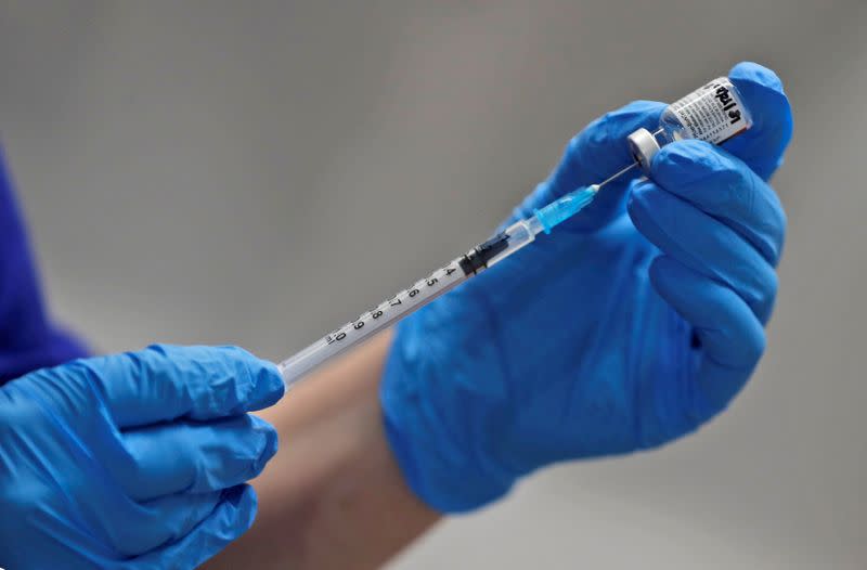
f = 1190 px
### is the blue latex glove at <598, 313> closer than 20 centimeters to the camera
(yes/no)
no

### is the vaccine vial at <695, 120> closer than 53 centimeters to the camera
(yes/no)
yes

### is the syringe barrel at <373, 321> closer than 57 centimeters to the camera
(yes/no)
yes

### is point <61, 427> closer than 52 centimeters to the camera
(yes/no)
yes

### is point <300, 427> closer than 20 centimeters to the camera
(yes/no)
no

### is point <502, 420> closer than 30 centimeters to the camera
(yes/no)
no

